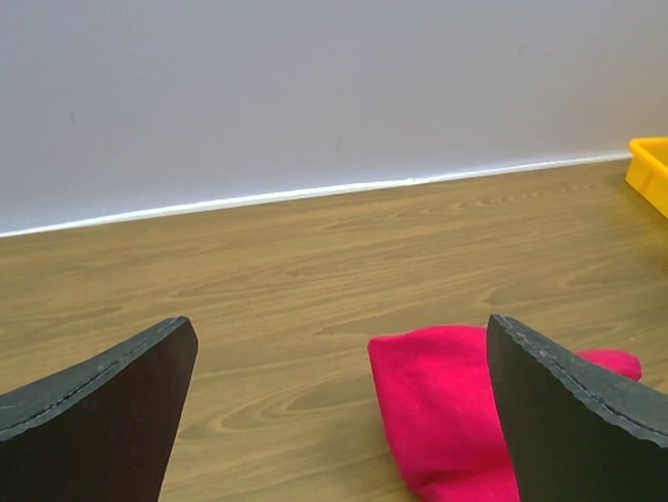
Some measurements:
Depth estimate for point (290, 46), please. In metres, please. Estimated at 0.606 m.
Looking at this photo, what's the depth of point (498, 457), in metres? It's roughly 0.365 m from the lens.
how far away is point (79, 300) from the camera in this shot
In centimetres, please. I'd say 55.3 cm.
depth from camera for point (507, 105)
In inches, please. About 29.1 in.
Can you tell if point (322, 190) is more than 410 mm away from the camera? yes
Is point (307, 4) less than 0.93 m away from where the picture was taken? yes
